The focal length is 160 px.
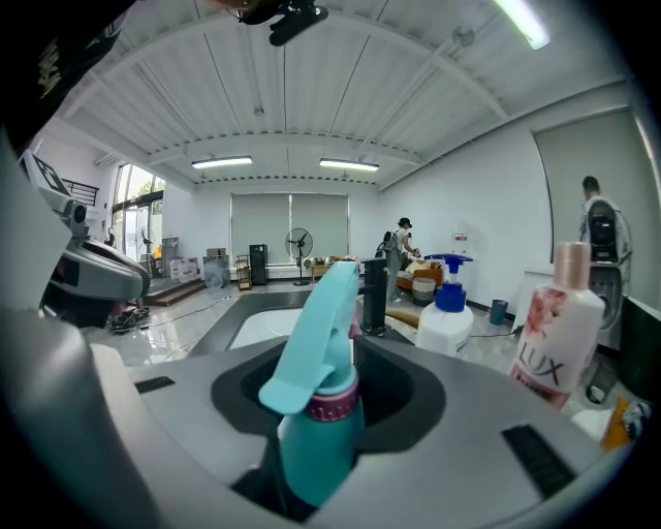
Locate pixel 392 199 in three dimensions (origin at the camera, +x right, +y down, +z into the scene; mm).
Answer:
(1658, -1680, 3895)

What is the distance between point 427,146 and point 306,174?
2.86 m

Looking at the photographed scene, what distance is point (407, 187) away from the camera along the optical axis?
331.9cm

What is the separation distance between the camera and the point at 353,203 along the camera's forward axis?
4.41 meters

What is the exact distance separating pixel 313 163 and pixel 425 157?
237.1 centimetres

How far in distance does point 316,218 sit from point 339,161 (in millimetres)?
1998

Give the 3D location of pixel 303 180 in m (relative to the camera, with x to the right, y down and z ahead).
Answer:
(-0.798, -2.283, 4.024)

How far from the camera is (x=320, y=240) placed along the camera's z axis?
14.462 ft

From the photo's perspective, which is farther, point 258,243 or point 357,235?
point 357,235

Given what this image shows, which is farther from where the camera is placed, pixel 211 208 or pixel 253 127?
pixel 211 208

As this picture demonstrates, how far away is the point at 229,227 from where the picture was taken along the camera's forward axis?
3.74m

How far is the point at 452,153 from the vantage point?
200.5 centimetres

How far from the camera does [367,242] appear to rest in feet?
14.98

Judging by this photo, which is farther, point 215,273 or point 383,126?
point 215,273

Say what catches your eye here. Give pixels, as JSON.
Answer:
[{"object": "teal spray bottle", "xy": [318, 424]}]

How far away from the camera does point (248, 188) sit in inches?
147.87

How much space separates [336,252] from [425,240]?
2.41 m

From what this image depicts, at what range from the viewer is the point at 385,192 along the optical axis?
13.741ft
